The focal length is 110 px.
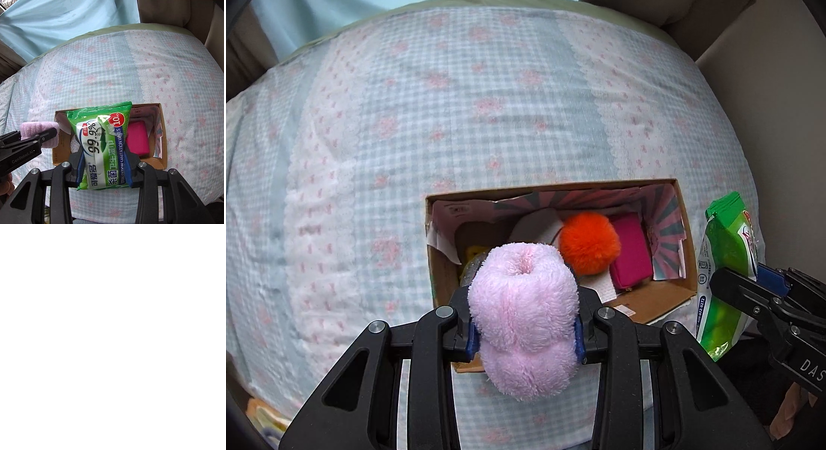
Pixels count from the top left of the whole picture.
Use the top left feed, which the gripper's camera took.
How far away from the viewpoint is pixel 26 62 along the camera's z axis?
2.528ft

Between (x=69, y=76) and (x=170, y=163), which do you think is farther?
(x=69, y=76)

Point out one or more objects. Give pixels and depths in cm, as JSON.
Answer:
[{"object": "glossy green wipes pack", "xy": [101, 148], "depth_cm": 9.5}, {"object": "checked floral quilt", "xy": [137, 77], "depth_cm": 39.5}]

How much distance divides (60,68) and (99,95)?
32.0 centimetres

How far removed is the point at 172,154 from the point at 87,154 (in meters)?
0.311

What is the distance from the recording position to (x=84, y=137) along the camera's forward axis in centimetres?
9.7

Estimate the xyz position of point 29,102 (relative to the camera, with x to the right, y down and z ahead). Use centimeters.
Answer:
(-49.3, -6.5, 49.6)

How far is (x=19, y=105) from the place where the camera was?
20.54 inches

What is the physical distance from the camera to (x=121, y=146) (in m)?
0.098

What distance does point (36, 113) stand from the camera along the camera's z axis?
0.454 meters

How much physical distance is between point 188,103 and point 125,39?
1.416ft

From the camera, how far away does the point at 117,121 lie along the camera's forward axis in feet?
0.351

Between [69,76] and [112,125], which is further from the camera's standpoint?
[69,76]

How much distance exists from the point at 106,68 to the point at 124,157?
0.417 m

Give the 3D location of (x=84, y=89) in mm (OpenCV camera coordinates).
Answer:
(-115, -96, 426)

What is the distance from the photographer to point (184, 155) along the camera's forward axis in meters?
0.275

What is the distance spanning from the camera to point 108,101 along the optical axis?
1.271 ft
